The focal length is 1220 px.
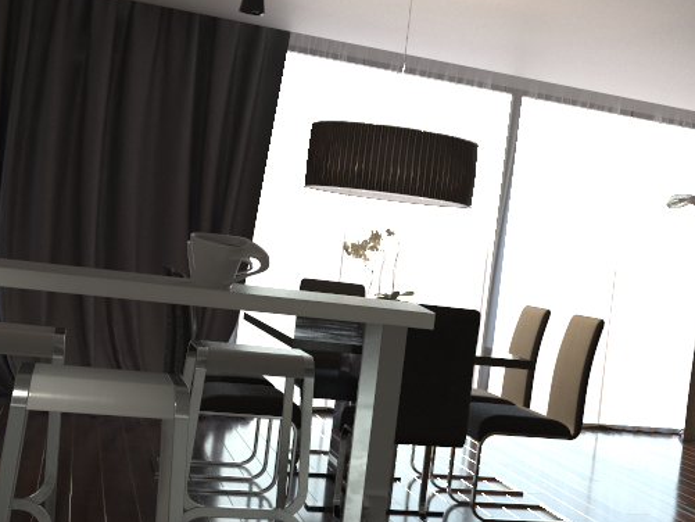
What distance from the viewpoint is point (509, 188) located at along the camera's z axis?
9.04 meters

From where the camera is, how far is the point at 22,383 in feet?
8.50

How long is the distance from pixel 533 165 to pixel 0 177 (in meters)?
3.65

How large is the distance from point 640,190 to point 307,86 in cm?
274

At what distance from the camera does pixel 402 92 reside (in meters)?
8.71

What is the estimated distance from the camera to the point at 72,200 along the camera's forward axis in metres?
7.94

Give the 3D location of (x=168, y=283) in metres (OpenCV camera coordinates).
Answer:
(-0.42, 0.06, 3.01)

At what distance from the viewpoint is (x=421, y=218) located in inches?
347

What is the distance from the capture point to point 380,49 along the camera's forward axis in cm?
866

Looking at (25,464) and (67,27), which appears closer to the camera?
(25,464)

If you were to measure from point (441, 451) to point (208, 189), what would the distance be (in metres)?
2.30

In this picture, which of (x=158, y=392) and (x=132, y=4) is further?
(x=132, y=4)

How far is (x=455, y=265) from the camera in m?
8.90

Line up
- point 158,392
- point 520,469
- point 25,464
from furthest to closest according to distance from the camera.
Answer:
point 520,469 > point 25,464 > point 158,392

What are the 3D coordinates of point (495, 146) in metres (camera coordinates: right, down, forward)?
(1.09, -0.84, 8.93)

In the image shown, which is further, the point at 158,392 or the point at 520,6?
the point at 520,6

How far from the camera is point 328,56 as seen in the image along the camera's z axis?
28.1ft

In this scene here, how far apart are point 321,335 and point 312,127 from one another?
103 centimetres

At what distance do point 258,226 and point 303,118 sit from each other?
2.66 feet

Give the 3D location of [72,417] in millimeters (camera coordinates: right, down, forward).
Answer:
(-1565, 906, 7387)

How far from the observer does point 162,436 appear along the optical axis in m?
2.96

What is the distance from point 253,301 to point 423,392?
1983 millimetres

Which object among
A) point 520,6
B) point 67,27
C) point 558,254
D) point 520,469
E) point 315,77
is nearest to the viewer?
point 520,6
